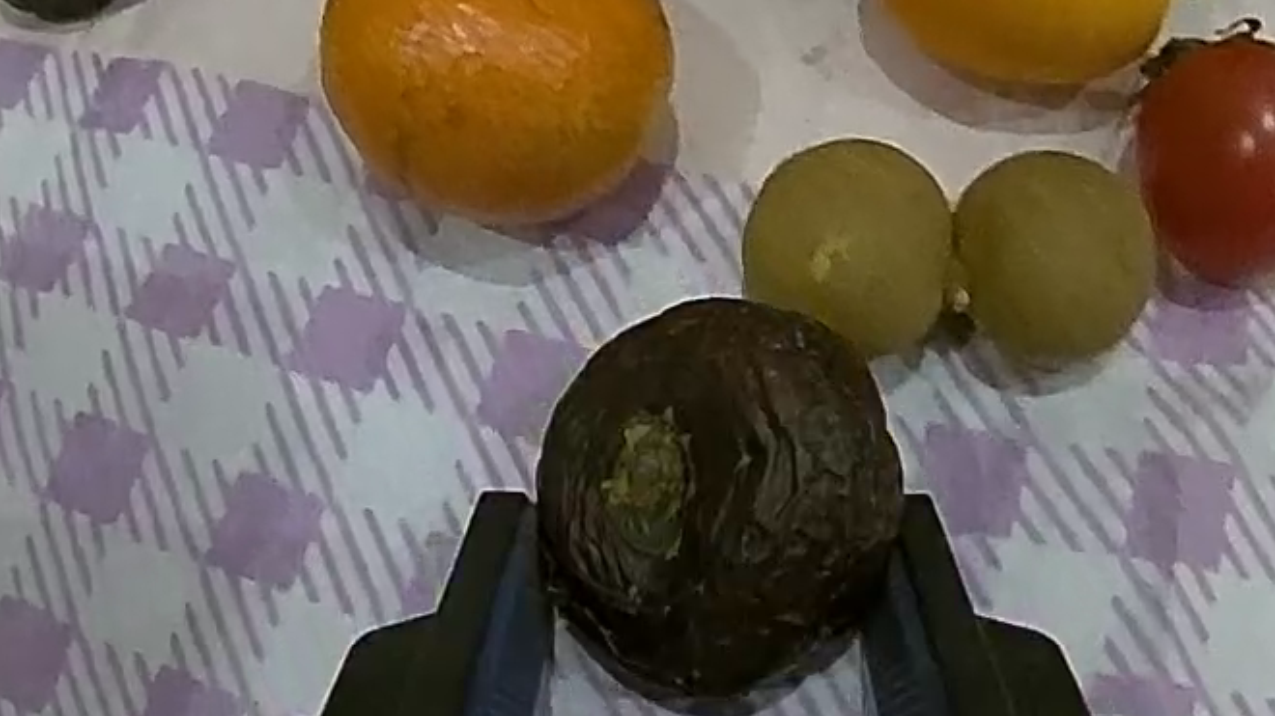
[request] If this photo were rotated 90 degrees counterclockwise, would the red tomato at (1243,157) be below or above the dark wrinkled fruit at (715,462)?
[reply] above
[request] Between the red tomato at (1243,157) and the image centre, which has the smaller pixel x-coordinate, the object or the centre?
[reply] the centre
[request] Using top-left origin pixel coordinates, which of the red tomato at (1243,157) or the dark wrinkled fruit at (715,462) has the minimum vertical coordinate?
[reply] the red tomato
